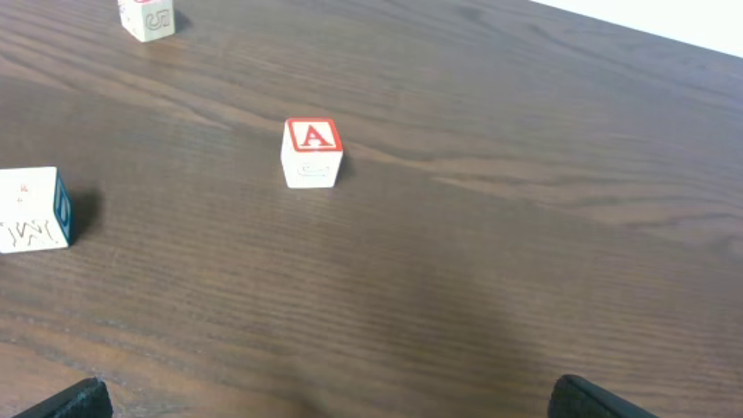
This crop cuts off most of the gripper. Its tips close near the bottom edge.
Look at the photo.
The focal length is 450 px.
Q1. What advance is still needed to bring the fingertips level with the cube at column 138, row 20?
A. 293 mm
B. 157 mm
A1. A. 293 mm

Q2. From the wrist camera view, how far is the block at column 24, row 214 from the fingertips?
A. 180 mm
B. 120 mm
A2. A. 180 mm

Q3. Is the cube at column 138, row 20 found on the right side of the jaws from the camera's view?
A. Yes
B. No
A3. B. No

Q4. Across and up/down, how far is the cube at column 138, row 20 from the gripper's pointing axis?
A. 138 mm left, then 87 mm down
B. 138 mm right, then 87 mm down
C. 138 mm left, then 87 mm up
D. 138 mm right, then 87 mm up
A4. C. 138 mm left, then 87 mm up

